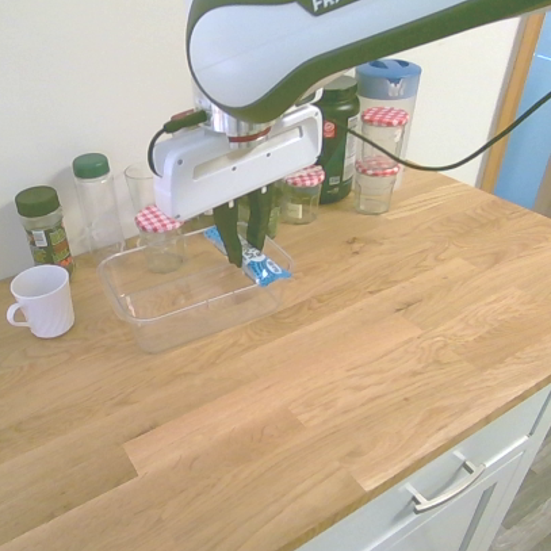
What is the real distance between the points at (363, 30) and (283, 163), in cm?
27.4
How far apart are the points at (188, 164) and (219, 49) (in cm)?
16.6
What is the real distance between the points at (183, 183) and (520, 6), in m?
0.310
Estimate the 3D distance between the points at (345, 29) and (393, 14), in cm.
2.7
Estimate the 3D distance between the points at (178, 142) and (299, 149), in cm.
15.0
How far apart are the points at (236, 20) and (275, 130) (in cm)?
21.6
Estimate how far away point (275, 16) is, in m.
0.324
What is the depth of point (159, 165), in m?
0.509
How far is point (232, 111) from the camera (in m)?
0.378
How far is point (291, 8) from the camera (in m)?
0.317
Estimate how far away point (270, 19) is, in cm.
32.6
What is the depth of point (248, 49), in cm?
33.9
